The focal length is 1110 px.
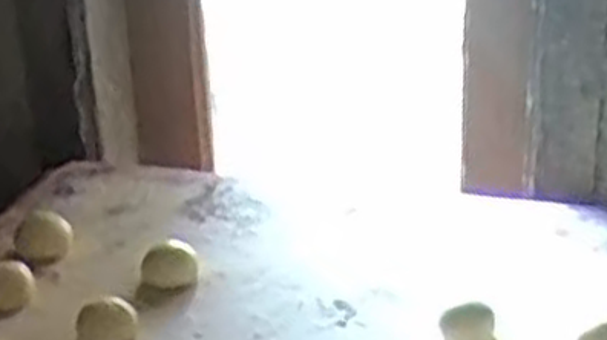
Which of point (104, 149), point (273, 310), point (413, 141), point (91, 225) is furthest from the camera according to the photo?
point (413, 141)

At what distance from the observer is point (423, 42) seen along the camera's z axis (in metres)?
0.993

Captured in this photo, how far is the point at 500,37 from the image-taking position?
83.7 cm

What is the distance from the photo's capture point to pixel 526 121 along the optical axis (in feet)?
2.642

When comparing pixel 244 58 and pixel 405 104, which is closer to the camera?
pixel 405 104

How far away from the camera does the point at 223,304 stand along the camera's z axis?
67.6cm

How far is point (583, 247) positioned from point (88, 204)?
13.90 inches

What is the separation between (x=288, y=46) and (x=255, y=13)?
50 mm

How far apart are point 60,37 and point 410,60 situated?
31.3cm

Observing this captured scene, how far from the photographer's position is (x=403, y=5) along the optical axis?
1.026m

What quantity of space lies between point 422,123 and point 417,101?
0.068ft

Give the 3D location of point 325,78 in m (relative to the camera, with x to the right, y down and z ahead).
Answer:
(0.023, -0.094, 1.154)

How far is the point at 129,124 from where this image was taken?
0.962m

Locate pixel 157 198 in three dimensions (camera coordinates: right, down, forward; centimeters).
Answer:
(-10.9, 2.1, 83.4)

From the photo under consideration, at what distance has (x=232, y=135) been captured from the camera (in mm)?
1270

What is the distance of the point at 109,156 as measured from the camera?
927mm

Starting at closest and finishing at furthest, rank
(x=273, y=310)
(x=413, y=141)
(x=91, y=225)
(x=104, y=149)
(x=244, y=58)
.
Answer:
(x=273, y=310), (x=91, y=225), (x=104, y=149), (x=413, y=141), (x=244, y=58)

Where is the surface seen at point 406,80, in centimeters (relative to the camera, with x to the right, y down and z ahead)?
(9.6, -8.3, 102.8)

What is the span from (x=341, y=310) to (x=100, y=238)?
0.203 meters

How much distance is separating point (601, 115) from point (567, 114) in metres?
0.024

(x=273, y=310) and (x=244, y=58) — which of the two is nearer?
(x=273, y=310)

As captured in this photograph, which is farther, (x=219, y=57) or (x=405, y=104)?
(x=219, y=57)

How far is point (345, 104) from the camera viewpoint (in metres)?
1.133
